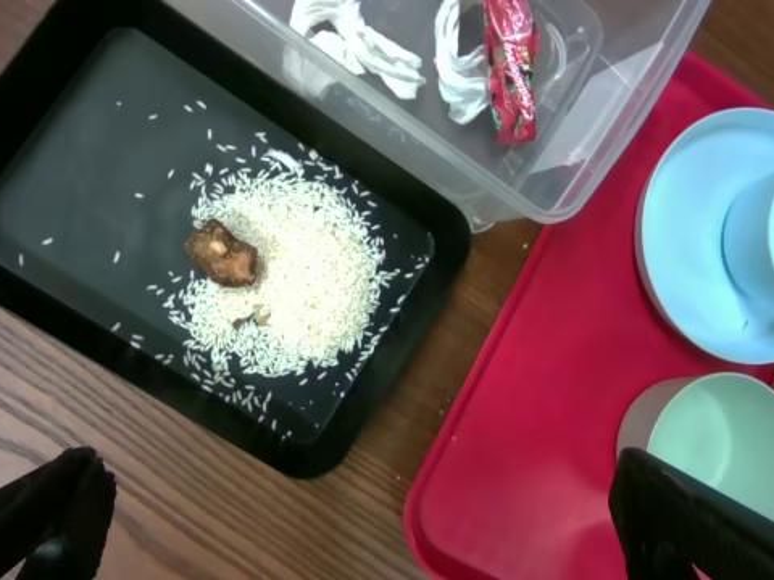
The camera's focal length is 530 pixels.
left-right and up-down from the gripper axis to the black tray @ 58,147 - left 18.2 centimeters; up 1.3 centimeters
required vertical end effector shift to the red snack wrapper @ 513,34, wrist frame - up 7.4 centimeters
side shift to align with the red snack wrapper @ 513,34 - right 9.5 centimeters
